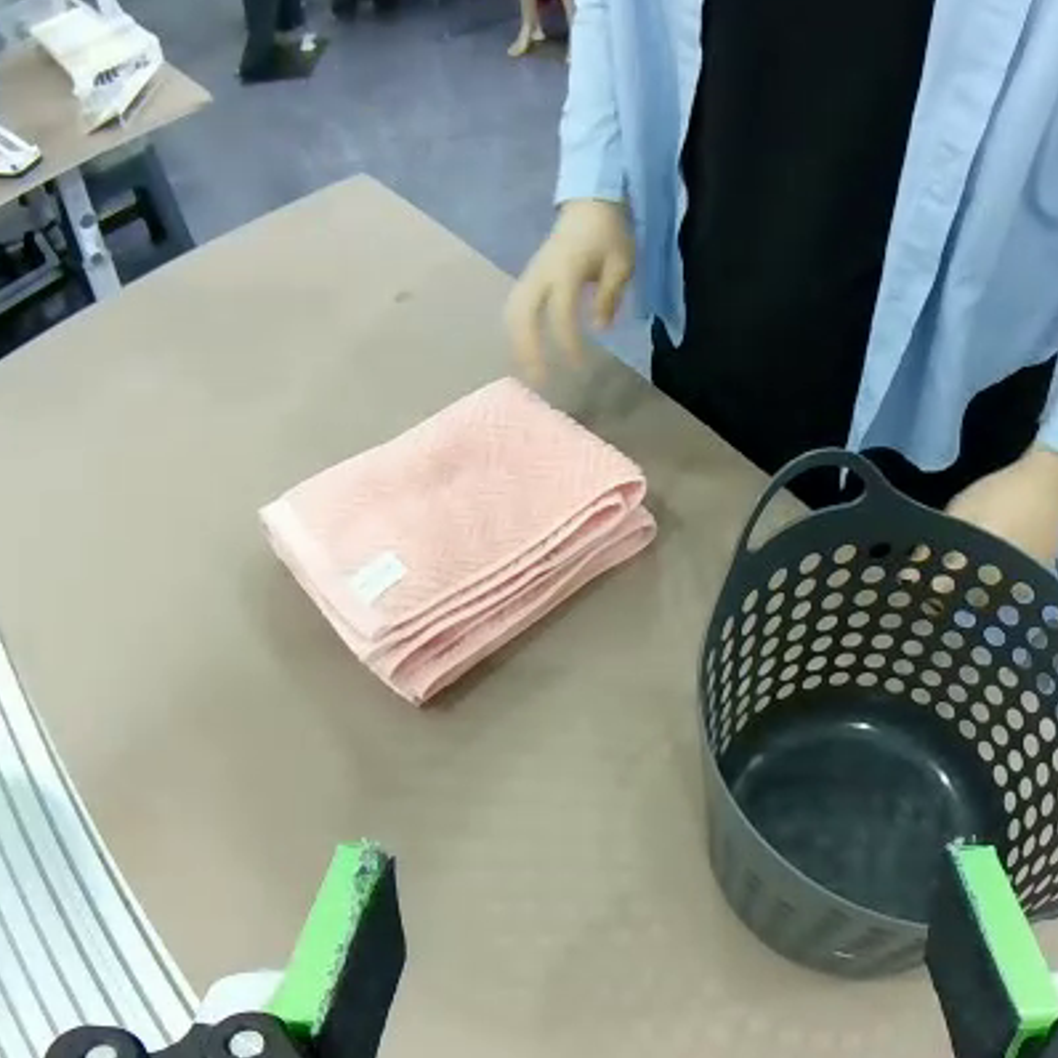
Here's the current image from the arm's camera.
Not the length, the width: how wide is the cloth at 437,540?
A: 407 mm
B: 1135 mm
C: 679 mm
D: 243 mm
D
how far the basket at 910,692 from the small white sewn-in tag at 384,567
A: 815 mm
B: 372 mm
B
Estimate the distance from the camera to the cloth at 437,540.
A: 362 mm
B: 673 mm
B
